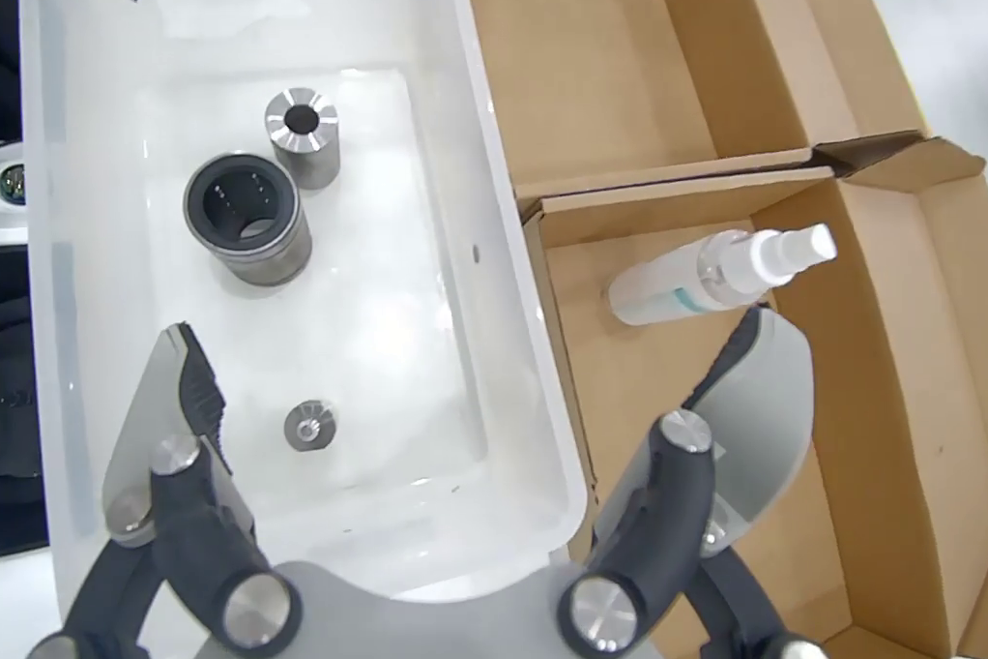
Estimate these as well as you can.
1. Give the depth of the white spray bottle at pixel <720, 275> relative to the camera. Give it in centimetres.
21.5
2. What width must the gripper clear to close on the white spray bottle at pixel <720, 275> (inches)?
1.5
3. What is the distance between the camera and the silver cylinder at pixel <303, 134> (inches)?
9.6
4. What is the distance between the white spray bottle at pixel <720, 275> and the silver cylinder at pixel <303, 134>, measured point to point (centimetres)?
22.2
